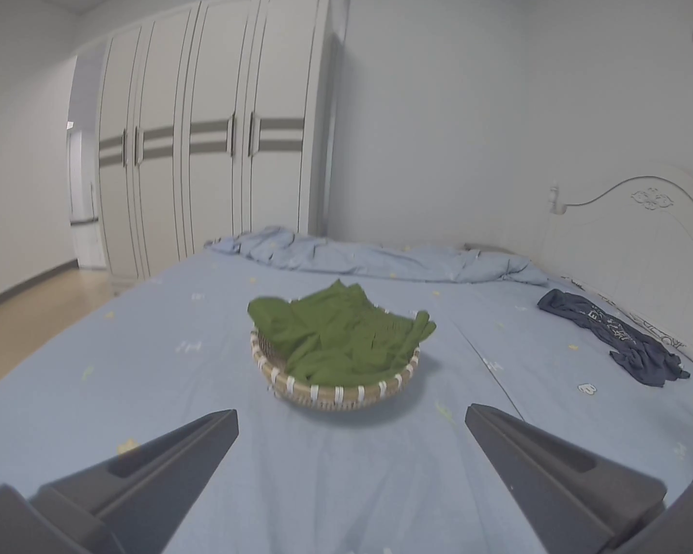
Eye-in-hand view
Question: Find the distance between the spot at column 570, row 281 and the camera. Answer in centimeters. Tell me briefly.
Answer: The spot at column 570, row 281 lies at roughly 113.8 cm from the camera.

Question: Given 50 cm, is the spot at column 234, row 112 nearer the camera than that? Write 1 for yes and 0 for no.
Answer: 0

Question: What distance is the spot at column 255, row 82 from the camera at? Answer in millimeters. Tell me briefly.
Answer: The camera sees the spot at column 255, row 82 at a depth of 1123 mm.

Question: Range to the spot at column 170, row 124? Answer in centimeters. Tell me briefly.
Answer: The z-distance from the camera to the spot at column 170, row 124 is 116.6 cm.

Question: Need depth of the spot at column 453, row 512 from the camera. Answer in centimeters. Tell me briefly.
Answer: The spot at column 453, row 512 sits 18.9 cm from the camera.

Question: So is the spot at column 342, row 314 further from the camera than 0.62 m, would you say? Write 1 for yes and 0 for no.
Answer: 0

